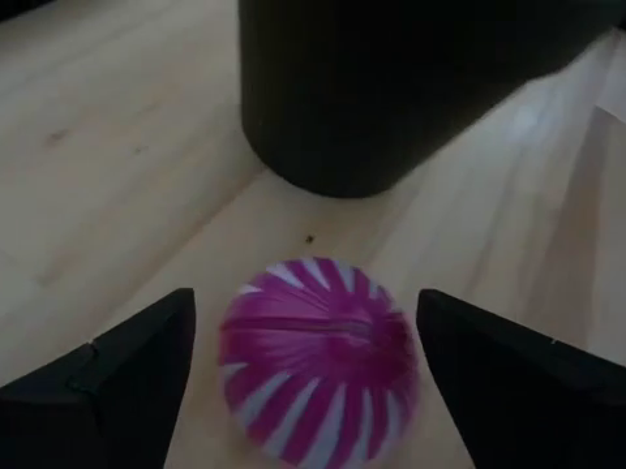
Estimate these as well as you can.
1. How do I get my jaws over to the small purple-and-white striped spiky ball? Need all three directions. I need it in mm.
1 mm right, 4 mm down, 15 mm back
